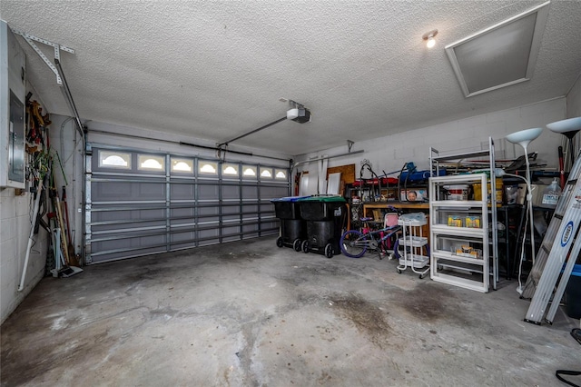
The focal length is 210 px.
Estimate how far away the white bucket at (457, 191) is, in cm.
331.1
